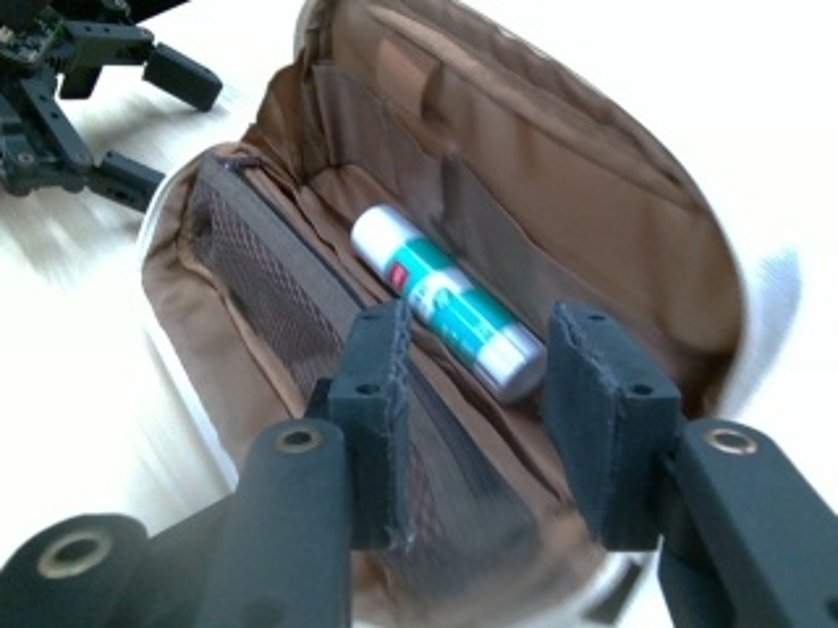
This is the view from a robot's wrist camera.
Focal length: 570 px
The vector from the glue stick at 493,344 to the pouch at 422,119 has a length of 3.1 inches.
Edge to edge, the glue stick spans 0.9 inches.
